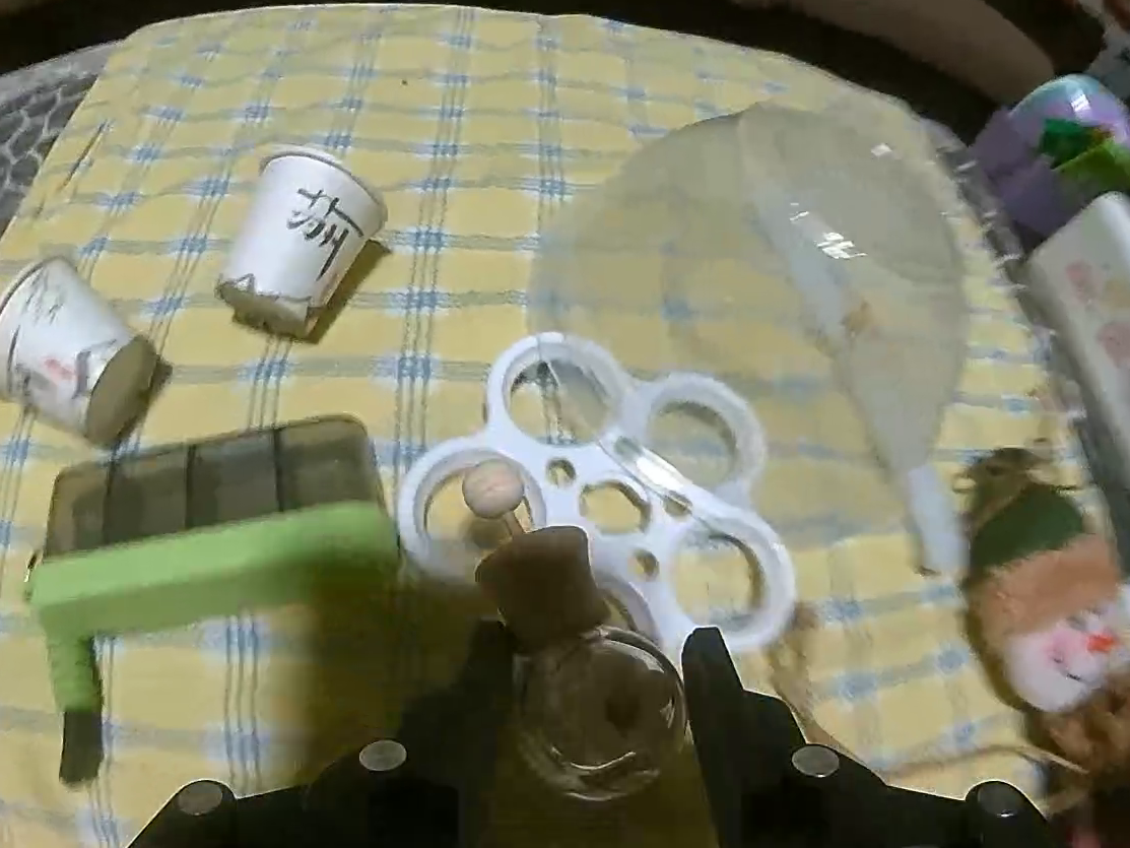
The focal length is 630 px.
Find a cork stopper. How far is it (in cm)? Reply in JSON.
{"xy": [526, 590], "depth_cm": 11.5}
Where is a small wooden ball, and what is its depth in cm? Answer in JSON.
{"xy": [487, 491], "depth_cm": 14.1}
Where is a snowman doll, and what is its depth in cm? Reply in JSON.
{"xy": [1054, 605], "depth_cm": 18.0}
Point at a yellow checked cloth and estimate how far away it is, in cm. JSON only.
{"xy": [429, 138], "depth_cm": 23.0}
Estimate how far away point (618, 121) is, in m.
0.262
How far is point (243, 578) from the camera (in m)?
0.133
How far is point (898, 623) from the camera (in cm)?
19.8
